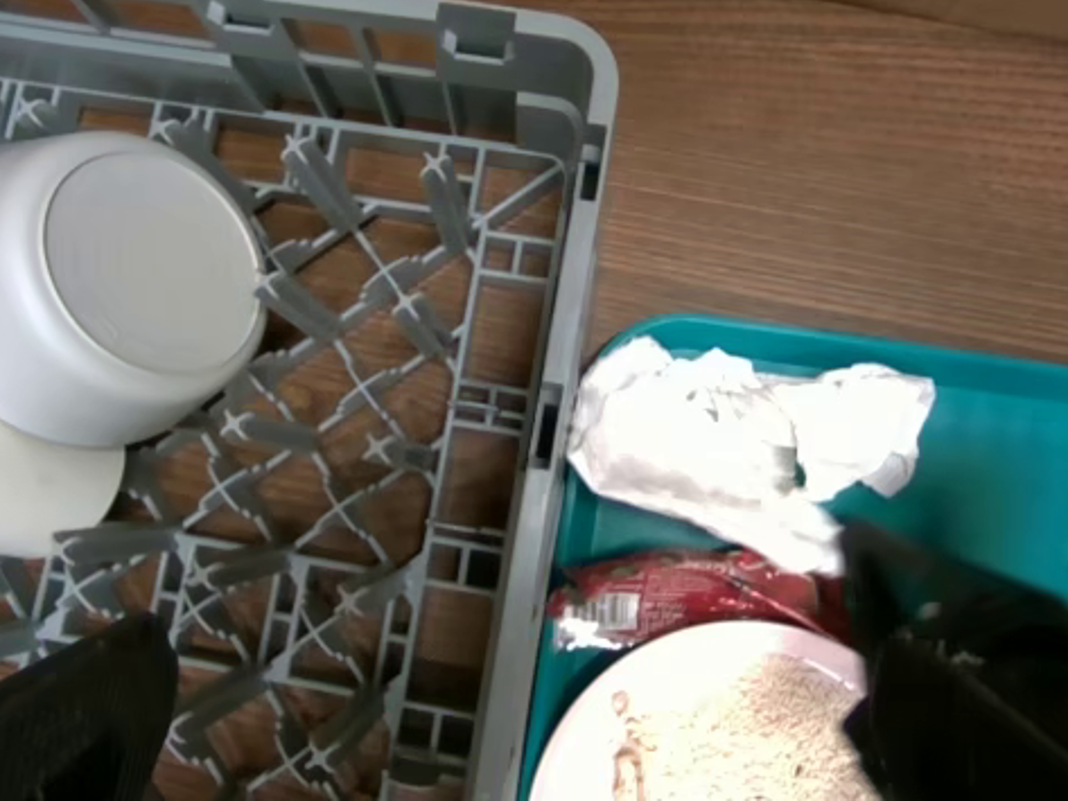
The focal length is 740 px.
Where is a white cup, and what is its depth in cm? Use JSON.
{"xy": [82, 258], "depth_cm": 23.6}
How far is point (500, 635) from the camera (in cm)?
23.7
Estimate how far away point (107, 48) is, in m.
0.315
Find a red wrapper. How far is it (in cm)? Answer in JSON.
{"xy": [640, 596], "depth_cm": 31.8}
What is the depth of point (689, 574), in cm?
31.5
